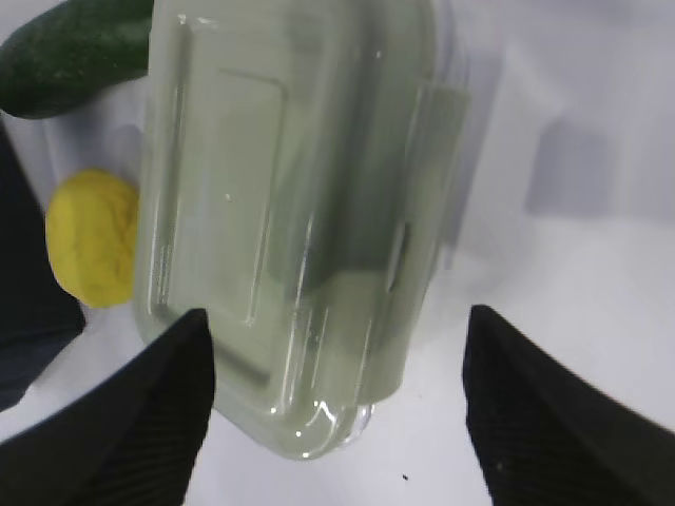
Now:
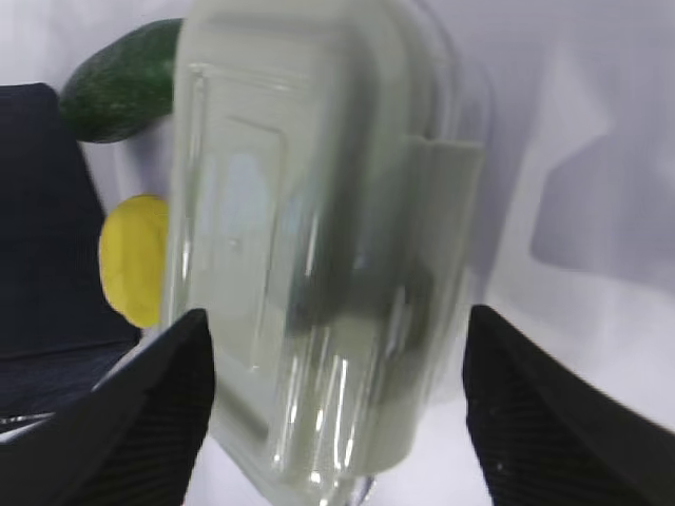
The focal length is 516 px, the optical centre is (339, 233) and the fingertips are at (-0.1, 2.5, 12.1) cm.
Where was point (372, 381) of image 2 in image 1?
[371, 330]
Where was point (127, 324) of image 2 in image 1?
[78, 306]
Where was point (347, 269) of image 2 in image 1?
[349, 225]
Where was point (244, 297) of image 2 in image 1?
[240, 254]
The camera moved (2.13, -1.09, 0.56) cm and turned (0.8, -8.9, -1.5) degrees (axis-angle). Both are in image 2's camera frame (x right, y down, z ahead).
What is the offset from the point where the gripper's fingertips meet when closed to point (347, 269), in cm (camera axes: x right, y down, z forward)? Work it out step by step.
In image 1: (349, 225)
Lens distortion: small
With the camera's turn undone = (349, 225) rotated by (-0.8, 8.9, 1.5) degrees = (430, 233)
Shift in x = 430 - 347 = 83 px
Pixels from centre = 430 - 339 = 91 px
Depth = (focal length × move right - pixels from centre × move ahead) / shift = (516 × 2.13 - 91 × 0.56) / 83 = (1099.08 - 50.96) / 83 = 1048.12 / 83 = 12.6 cm
Right of the camera = (x - centre x) × depth / focal length = (347 - 339) × 12.6 / 516 = 0.2 cm
Down from the camera = (y - centre y) × depth / focal length = (269 - 233) × 12.6 / 516 = 0.9 cm
Offset = (right, down, depth) - fingertips = (0.2, 0.9, 12.6) - (-0.1, 2.5, 12.1) = (0.3, -1.6, 0.5) cm
Would closing now pinch that exact spot? maybe
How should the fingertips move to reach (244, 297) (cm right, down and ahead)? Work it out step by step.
In image 1: (240, 254)
Lens distortion: small
With the camera's turn undone = (240, 254) rotated by (-0.8, 8.9, 1.5) degrees = (321, 259)
Shift in x = 321 - 244 = 77 px
Pixels from centre = 321 - 339 = -18 px
Depth = (focal length × move right - pixels from centre × move ahead) / shift = (516 × 2.13 - (-18) × 0.56) / 77 = (1099.08 - (-10.08)) / 77 = 1109.16 / 77 = 14.4 cm
Right of the camera = (x - centre x) × depth / focal length = (244 - 339) × 14.4 / 516 = -2.7 cm
Down from the camera = (y - centre y) × depth / focal length = (297 - 233) × 14.4 / 516 = 1.8 cm
Offset = (right, down, depth) - fingertips = (-2.7, 1.8, 14.4) - (-0.1, 2.5, 12.1) = (-2.6, -0.7, 2.3) cm
Would closing now pinch that exact spot? no
